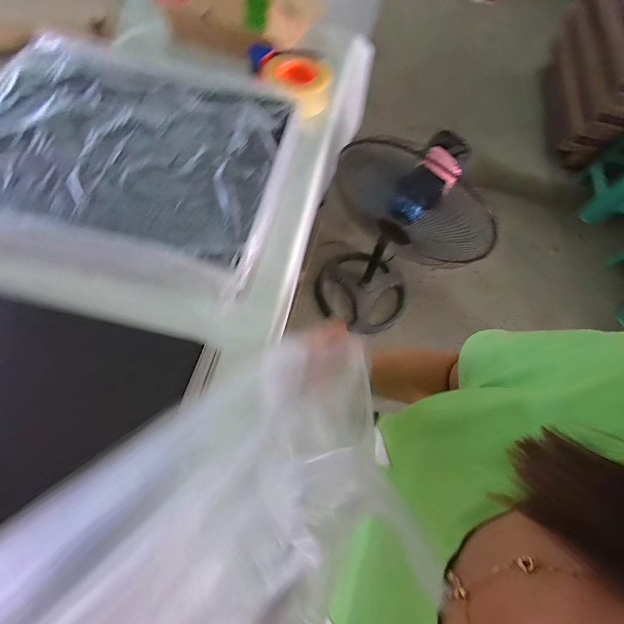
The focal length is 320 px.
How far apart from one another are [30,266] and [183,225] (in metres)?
0.208

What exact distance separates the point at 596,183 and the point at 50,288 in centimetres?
279.3

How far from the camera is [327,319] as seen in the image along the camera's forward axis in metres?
1.461

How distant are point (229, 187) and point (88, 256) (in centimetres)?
22.5

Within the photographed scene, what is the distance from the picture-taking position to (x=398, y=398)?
0.378 metres

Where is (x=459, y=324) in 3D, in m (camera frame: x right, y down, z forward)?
(0.673, 0.056, 1.480)

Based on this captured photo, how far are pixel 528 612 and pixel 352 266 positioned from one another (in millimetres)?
1388

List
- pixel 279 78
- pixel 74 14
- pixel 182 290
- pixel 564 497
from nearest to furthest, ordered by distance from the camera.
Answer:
pixel 564 497, pixel 182 290, pixel 279 78, pixel 74 14

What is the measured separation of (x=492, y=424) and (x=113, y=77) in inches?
31.13

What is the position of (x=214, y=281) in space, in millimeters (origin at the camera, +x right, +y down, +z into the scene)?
(-133, -41, 441)

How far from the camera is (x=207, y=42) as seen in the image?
27.41 inches

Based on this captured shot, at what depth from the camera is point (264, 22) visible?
2.139 ft

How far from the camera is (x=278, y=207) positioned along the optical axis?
546mm

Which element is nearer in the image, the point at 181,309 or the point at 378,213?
the point at 181,309

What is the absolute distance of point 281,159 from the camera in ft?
1.840

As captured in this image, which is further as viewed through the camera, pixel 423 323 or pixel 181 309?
pixel 423 323

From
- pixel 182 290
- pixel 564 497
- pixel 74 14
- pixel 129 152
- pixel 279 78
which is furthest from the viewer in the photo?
pixel 74 14

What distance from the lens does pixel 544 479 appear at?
16.3cm

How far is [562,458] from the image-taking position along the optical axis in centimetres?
16.3

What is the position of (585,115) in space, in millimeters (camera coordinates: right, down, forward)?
(1680, -1209, 1990)

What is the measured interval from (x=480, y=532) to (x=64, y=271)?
21.03 inches

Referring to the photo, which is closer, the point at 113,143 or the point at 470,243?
the point at 113,143

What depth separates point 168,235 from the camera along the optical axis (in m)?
0.461
